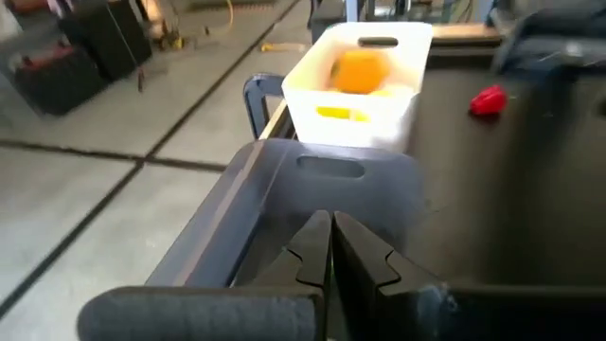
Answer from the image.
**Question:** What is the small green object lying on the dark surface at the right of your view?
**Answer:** The small object on the dark surface at the right is red, not green, and I can't tell exactly what it is.

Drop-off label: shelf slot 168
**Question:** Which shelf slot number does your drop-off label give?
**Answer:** The drop-off label gives shelf slot 168.

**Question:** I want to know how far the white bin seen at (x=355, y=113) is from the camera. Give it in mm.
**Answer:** Roughly 305 mm from the viewpoint.

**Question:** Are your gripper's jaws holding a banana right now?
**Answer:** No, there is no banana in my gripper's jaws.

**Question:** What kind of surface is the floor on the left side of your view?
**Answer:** Grey concrete with dark seams.

